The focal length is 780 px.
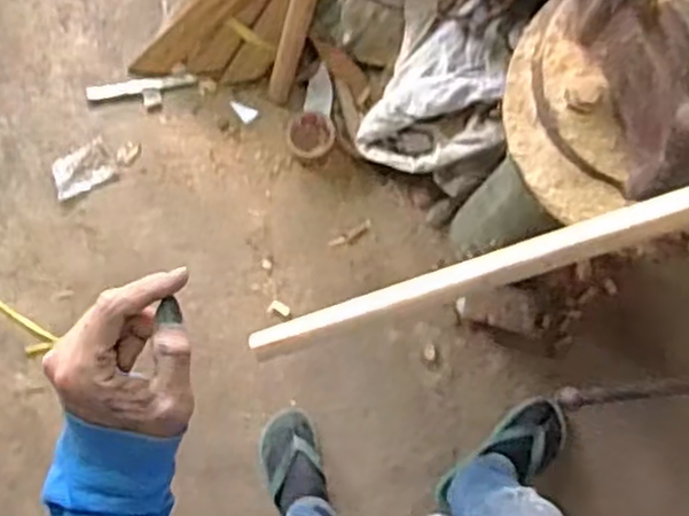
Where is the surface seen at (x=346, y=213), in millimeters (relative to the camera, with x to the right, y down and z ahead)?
(-3, -79, 1485)

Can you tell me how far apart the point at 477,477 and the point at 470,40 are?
0.67m

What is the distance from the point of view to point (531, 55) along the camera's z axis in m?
0.75

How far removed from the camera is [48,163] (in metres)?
1.48

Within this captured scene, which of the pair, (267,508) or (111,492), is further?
(267,508)

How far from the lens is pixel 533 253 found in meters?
0.52

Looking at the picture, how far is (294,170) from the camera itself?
1.49 meters

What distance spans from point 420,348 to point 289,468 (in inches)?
12.86

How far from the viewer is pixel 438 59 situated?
1.31 meters

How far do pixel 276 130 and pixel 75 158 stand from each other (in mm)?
398

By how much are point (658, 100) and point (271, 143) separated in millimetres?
930

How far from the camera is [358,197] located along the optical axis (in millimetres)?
1482

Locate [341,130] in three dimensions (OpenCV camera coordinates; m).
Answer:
(-0.015, -0.231, 1.477)

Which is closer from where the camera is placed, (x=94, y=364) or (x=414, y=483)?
(x=94, y=364)

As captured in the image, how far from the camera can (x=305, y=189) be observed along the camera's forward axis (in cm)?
149.1

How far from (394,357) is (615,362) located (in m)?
0.37

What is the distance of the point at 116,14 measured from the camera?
1530 mm

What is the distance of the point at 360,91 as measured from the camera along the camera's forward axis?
1.43m

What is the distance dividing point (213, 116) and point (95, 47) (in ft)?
0.91

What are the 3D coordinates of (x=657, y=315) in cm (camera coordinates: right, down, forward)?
(52.2, 10.6, 146.7)
